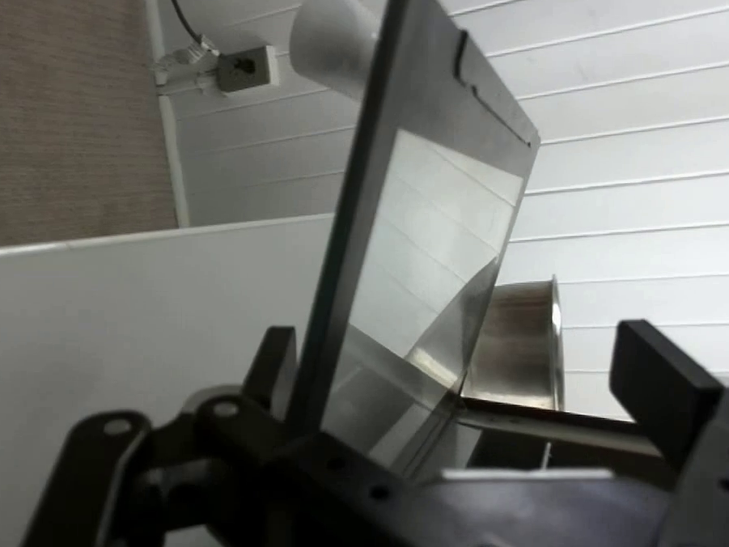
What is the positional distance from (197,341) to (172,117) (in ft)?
3.779

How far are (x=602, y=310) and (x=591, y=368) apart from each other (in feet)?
0.362

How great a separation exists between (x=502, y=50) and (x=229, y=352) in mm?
907

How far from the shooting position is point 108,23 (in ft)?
3.643

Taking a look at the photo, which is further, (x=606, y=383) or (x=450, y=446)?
(x=606, y=383)

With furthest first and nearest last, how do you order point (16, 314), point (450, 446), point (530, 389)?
point (530, 389) > point (450, 446) > point (16, 314)

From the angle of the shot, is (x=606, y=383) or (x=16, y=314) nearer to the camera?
(x=16, y=314)

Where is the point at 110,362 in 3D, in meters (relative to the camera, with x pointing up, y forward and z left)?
(-0.024, 0.156, 0.068)

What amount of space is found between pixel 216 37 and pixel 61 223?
0.470 m

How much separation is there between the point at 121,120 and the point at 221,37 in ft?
0.831

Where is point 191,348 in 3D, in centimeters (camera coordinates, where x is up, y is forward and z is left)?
(-2.4, 18.8, 5.6)

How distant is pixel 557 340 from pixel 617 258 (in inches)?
22.02

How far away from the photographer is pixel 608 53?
927mm

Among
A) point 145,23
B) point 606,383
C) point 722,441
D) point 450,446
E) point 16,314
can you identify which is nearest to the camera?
point 722,441

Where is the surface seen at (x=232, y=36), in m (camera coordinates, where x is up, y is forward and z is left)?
(0.464, 1.149, 0.258)

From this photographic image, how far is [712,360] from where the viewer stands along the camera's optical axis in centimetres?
99.0

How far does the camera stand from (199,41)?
1.025 meters

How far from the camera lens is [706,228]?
942 millimetres

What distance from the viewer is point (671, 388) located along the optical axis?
0.135m

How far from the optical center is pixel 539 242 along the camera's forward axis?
1.033 meters

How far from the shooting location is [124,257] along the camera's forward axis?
0.531 feet

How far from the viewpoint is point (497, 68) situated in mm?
989
